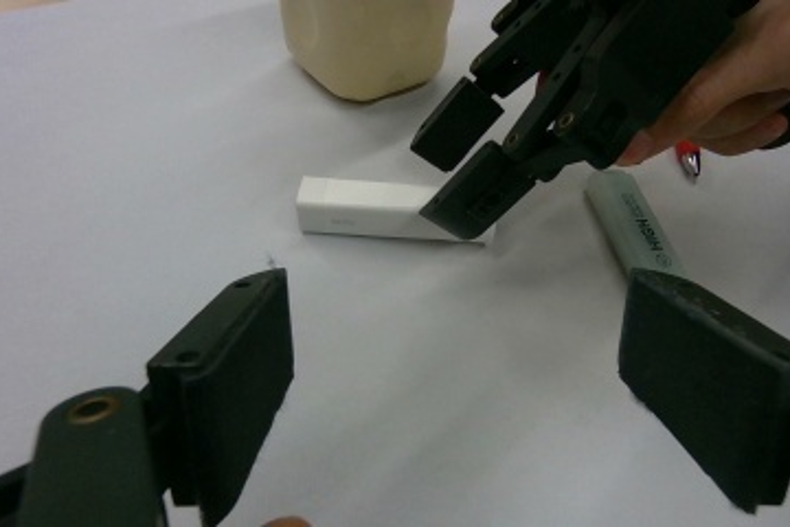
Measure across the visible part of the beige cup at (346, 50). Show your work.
Actual size ≈ 9.4 cm
Edge pixels: (290, 50), (444, 50)
Size in the image = 444 − 290 = 154 px
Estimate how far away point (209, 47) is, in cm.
31.7
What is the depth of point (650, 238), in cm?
22.4
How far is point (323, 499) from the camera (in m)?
0.153
